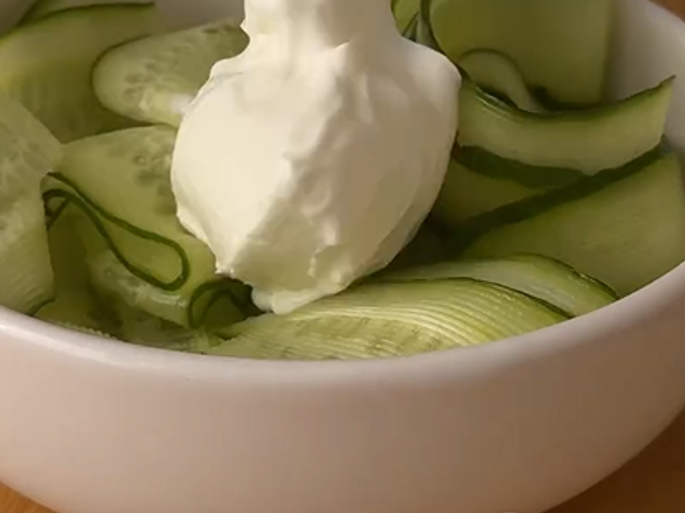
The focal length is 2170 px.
**Question:** Which is at a greater distance from the camera, the point at (182, 230) or the point at (413, 370)? Reply in plain English.
**Answer:** The point at (182, 230), it's more distant.

**Question:** Give me the depth of the cucumber slice with green peel @ (393, 322). Reply in plain English.
**Answer:** Depth: 35.5 cm.

**Question:** How far does the point at (670, 365) lie from the point of view of this shot? Reply in plain English.
**Answer:** It's about 34.3 cm away.

**Question:** What distance separates the point at (375, 215) from the camera? Reply in plain English.
**Answer:** I'd say 37.4 cm.

